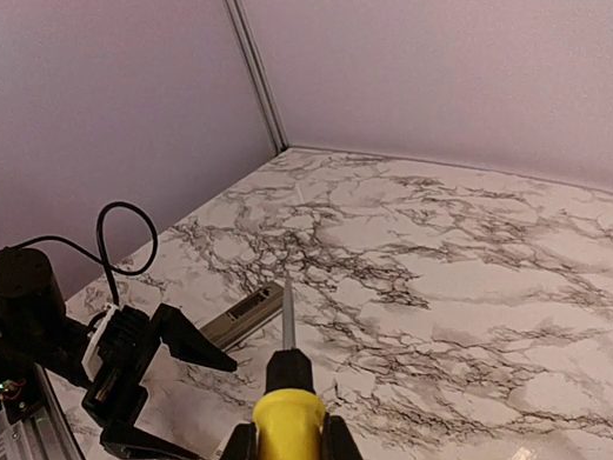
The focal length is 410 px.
The screwdriver at <288, 418> is at a depth of nine centimetres.
Pixel <147, 291> has a depth from the camera of sixty-one centimetres.
Along the camera's viewing axis, pixel <351, 302> is forty-eight centimetres out.
In terms of distance to the camera, between pixel <512, 59> and pixel <292, 173> the larger belongs to pixel <292, 173>.
The screwdriver at <288, 418> lies at a distance from pixel <512, 59> of about sixty-three centimetres.
Of pixel <130, 8> and pixel <158, 412>, the one nearer the lens is pixel <158, 412>.
